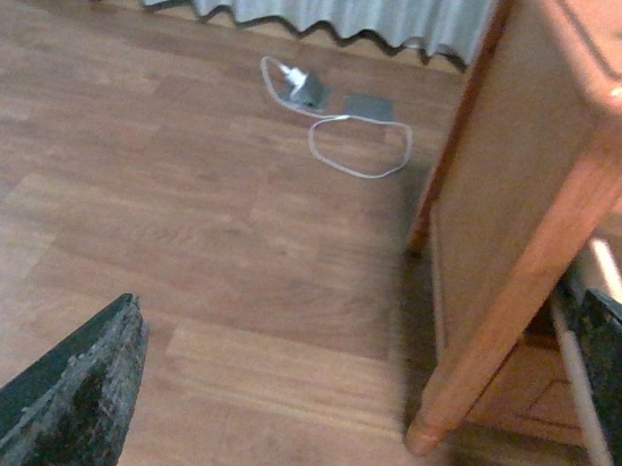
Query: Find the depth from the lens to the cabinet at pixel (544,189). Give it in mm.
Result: I'd estimate 386 mm.
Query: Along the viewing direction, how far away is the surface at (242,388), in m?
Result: Roughly 0.706 m from the viewpoint.
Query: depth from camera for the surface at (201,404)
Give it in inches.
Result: It's roughly 26.8 in from the lens.
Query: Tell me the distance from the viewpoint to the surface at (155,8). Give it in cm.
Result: Maybe 160.7 cm.
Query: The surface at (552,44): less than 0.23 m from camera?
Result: No.
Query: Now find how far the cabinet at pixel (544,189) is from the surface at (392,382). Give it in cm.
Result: About 43.5 cm.
